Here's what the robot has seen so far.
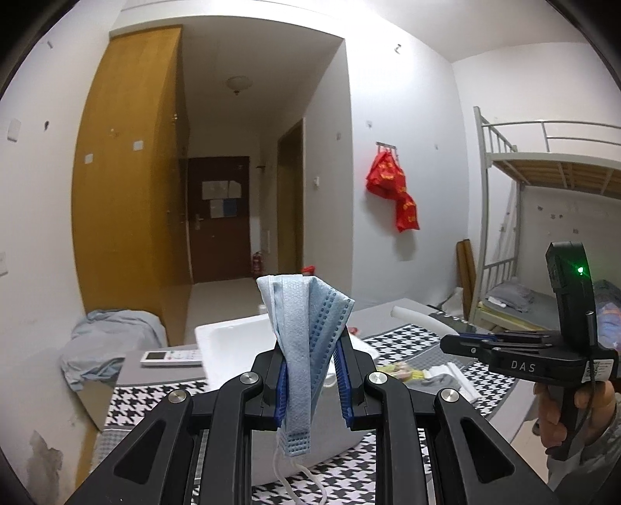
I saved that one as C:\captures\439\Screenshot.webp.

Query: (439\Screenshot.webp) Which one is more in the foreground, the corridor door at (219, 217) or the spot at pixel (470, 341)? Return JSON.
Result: {"result": "spot at pixel (470, 341)"}
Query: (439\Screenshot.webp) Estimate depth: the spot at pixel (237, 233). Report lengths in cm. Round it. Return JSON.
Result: {"result_cm": 380}
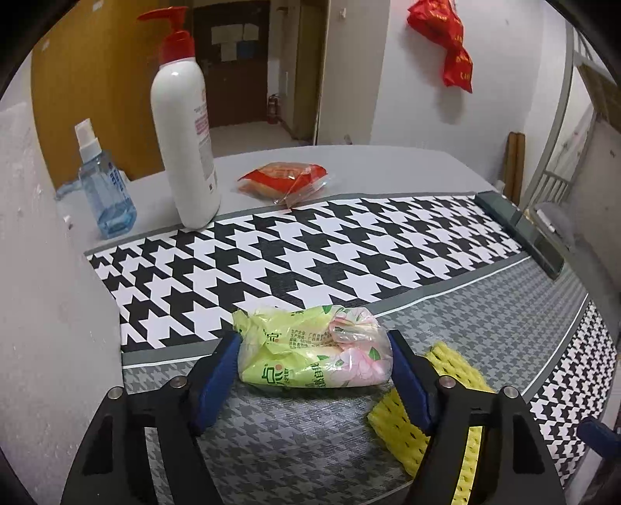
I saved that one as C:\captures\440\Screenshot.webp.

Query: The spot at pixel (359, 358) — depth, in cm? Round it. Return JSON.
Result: {"result_cm": 10}
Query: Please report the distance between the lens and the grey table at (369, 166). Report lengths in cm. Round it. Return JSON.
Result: {"result_cm": 30}
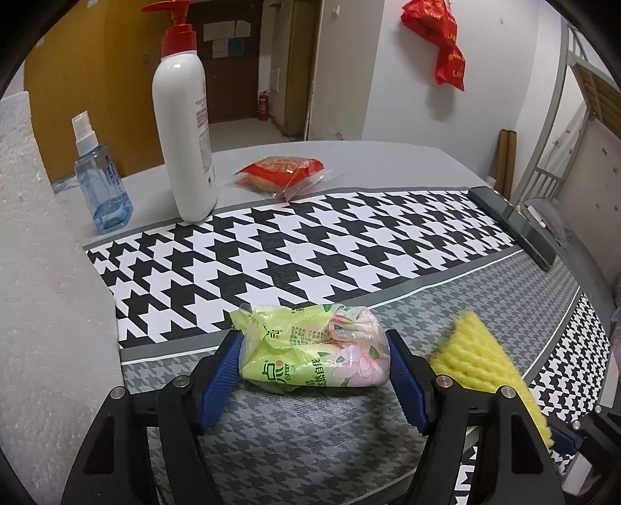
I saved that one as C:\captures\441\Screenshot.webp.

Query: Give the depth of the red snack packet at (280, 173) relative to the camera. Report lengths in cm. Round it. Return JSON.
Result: {"result_cm": 21}
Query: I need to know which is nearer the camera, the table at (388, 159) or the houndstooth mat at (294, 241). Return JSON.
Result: {"result": "houndstooth mat"}
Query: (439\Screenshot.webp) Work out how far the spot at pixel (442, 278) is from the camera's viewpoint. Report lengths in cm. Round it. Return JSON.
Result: {"result_cm": 213}
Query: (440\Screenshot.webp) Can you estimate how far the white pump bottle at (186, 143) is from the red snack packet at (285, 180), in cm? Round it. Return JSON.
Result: {"result_cm": 10}
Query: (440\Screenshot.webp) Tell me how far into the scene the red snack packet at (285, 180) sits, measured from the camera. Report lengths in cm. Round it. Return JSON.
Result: {"result_cm": 21}
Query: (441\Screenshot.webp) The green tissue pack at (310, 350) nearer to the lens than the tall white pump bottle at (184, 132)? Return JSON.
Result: {"result": true}
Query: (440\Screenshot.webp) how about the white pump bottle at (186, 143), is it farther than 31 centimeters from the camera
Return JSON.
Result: {"result": false}
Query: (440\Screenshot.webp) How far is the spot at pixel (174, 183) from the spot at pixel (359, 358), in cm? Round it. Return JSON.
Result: {"result_cm": 18}
